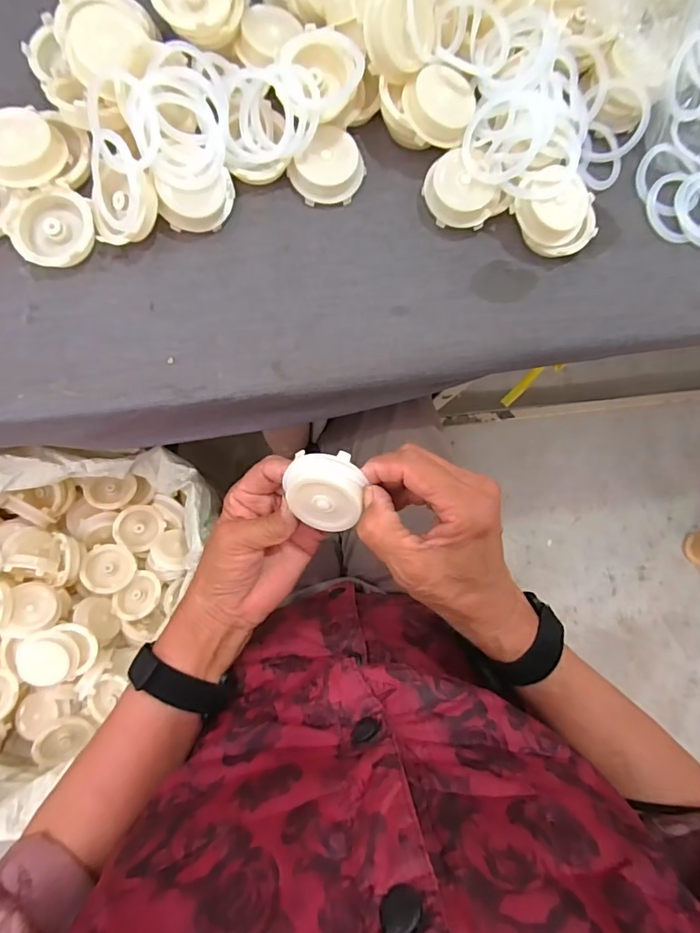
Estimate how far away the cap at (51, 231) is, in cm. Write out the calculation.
Edges: (8, 227), (94, 226)
Actual size: about 6.3 cm
Size in pixels = sqrt((94 - 8)^2 + (227 - 226)^2) = 86 px
Focal length: about 490 px
Depth = focal length * actual size / size in pixels = 490 * 6.3 / 86 = 35.9 cm
